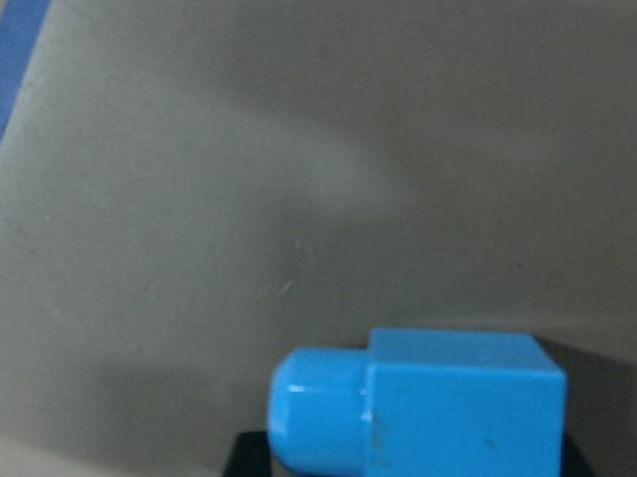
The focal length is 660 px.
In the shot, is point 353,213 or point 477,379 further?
point 353,213

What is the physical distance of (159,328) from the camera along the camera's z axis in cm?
15.9

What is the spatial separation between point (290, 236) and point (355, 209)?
16mm

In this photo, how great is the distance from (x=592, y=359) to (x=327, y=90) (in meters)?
0.088

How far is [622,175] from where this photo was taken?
14.6 cm

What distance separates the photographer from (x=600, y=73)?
0.473 ft

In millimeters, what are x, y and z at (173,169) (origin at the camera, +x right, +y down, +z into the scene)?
(-34, -16, 155)

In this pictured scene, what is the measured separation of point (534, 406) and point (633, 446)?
0.048 metres

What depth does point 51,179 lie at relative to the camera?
158 millimetres

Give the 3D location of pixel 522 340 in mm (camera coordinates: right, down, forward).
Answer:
(46, 23, 145)

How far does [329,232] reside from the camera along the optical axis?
153 millimetres

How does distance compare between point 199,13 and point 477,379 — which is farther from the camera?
point 199,13

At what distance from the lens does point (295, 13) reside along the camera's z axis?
0.149m

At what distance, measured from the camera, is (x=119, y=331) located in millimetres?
160

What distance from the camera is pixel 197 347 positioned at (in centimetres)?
15.9

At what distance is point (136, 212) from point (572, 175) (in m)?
0.101

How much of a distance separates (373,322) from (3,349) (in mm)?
89

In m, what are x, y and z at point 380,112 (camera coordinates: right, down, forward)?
(0.014, -0.029, 0.149)

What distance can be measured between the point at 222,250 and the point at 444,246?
52 millimetres

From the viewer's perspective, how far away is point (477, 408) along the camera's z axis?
124mm

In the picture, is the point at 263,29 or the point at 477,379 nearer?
the point at 477,379
